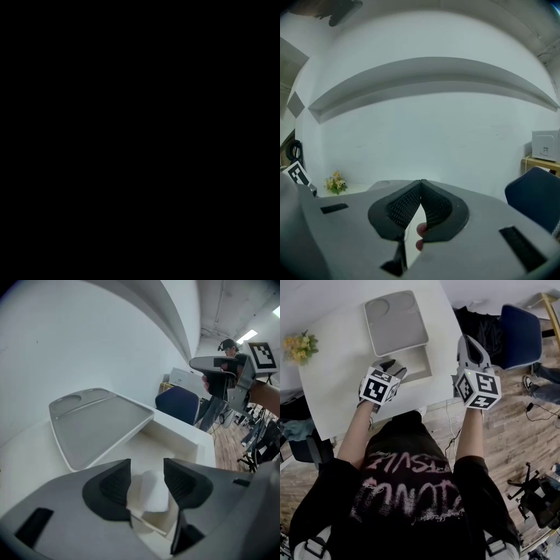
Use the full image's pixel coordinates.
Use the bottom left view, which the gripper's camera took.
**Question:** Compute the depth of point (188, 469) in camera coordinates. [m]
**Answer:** 0.058

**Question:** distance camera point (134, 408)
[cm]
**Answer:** 21.1

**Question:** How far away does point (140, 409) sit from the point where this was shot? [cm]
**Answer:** 21.1

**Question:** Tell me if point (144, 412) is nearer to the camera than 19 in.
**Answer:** Yes.

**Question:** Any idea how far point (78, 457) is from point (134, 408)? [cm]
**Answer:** 16.0

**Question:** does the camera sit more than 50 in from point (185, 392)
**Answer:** No.

